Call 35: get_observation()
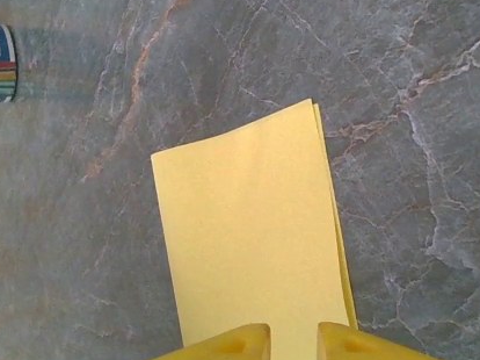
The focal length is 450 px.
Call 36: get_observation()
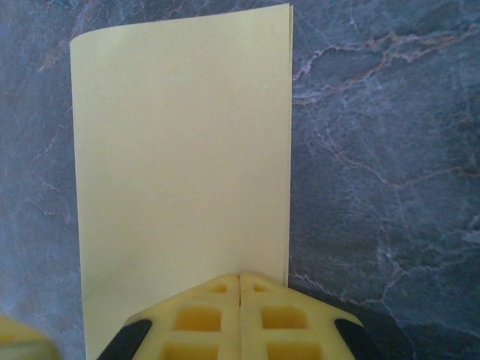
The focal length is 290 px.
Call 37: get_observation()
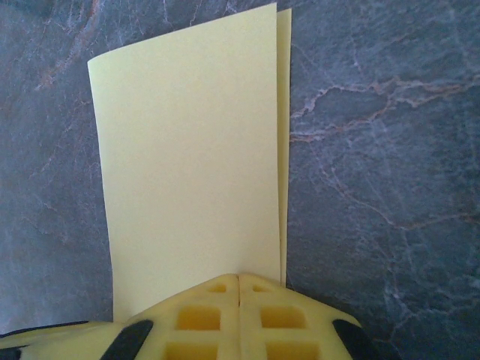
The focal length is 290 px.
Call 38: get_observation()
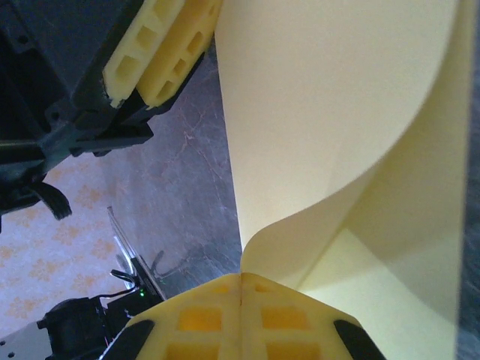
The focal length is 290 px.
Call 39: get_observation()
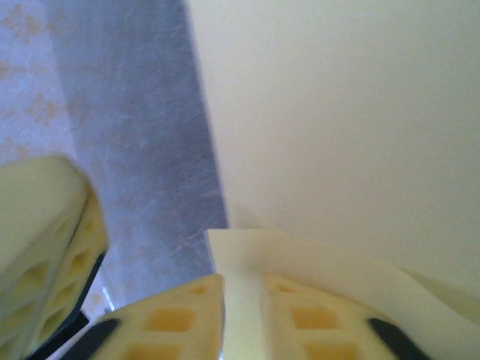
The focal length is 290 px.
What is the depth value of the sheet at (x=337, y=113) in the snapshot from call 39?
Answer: It's about 6.4 cm away.
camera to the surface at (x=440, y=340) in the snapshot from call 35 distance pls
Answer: I'd estimate 11.7 cm.
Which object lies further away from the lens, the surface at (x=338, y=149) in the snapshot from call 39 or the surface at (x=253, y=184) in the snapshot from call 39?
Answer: The surface at (x=253, y=184) in the snapshot from call 39, by depth.
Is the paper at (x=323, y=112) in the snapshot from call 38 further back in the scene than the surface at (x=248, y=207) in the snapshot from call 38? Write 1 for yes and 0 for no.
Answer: 0
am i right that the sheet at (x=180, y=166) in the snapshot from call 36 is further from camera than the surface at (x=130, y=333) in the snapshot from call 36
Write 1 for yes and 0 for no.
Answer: 1
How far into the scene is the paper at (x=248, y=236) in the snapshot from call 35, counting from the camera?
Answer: Roughly 17.6 cm.
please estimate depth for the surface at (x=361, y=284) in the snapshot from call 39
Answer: I'd say 6.9 cm.
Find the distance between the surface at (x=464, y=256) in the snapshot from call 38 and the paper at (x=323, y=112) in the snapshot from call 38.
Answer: Around 5.4 cm, point to point.
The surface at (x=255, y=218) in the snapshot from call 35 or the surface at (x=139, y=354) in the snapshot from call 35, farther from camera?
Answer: It would be the surface at (x=139, y=354) in the snapshot from call 35.
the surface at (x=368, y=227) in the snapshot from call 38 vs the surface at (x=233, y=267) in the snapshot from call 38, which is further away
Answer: The surface at (x=233, y=267) in the snapshot from call 38, by depth.
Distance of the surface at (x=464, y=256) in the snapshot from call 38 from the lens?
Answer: It's 7.0 cm away.
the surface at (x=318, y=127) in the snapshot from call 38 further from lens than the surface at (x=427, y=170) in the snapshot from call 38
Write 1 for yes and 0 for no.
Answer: 1
